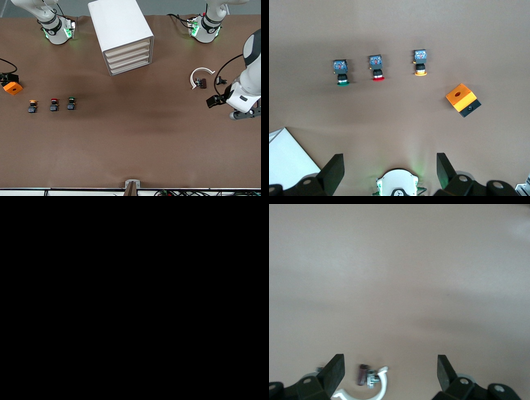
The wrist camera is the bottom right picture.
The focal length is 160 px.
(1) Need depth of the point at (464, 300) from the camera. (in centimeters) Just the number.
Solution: 48.7
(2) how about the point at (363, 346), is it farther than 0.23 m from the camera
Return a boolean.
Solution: True
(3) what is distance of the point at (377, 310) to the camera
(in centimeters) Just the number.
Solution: 49.1
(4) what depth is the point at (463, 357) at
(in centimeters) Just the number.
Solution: 51.9
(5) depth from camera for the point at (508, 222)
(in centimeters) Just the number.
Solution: 45.1
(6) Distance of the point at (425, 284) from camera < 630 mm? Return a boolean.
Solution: True
